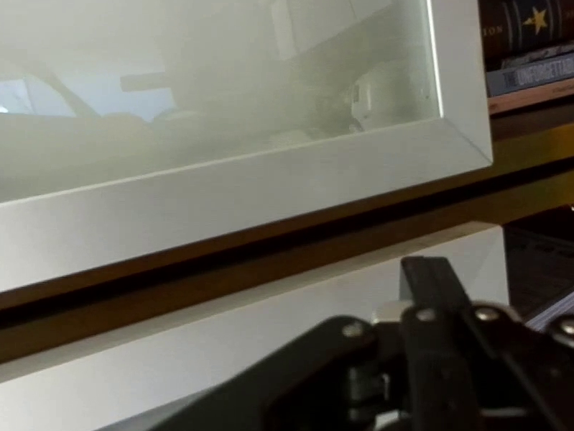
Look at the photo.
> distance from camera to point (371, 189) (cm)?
18.9 cm.
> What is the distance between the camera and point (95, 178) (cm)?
17.5 cm.
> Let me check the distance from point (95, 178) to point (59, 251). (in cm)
3.1 cm.
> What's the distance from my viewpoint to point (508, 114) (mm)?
388 mm.
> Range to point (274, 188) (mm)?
175 mm.
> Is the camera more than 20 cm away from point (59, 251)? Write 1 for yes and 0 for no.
0
